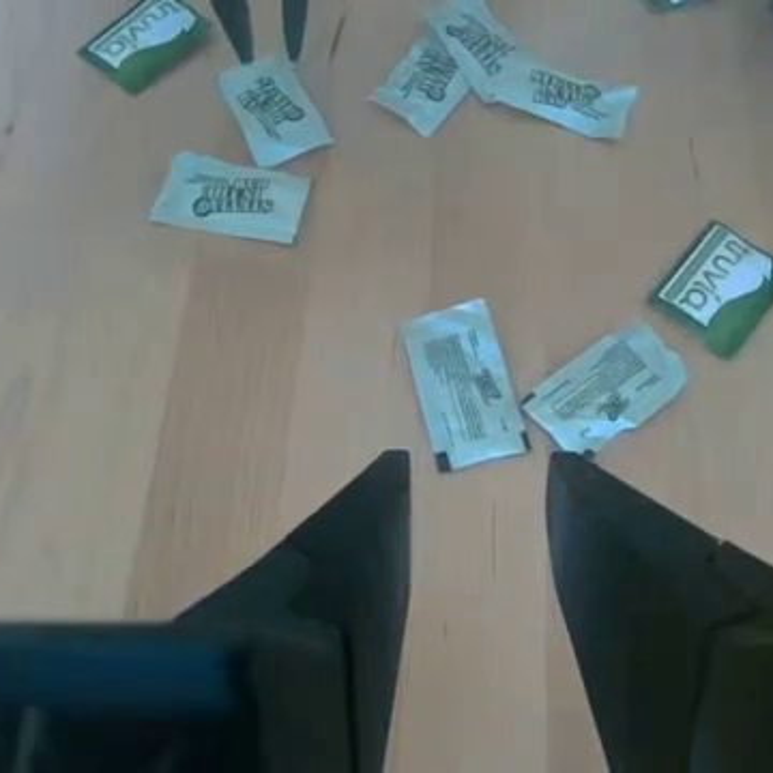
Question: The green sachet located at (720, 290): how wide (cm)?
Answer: Somewhere near 3.9 cm.

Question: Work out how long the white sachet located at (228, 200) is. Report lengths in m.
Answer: My estimate is 0.062 m.

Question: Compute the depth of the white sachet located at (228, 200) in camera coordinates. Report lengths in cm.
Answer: 29.3 cm, roughly.

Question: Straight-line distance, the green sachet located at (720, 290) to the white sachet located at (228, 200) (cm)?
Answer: Around 20.6 cm.

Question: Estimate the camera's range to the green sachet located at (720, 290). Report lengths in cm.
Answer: That's 28.0 cm.

